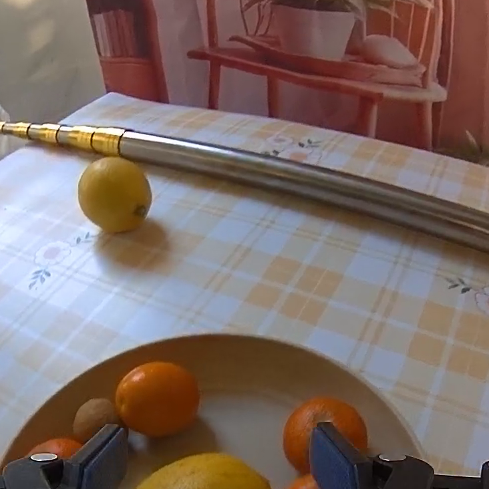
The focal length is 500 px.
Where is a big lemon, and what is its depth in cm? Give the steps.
Pixel: (113, 186)
Endpoints: (114, 157), (114, 232)
Size in the image = 232 - 157 = 75 px
True size ≈ 5.7 cm
Distance from the camera = focal length × true size / size in the image = 500 × 5.7 / 75 = 38.0 cm
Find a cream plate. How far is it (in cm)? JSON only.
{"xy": [250, 381], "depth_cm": 25.5}
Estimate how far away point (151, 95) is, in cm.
96.1
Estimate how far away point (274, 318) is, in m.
0.30
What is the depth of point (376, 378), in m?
0.26
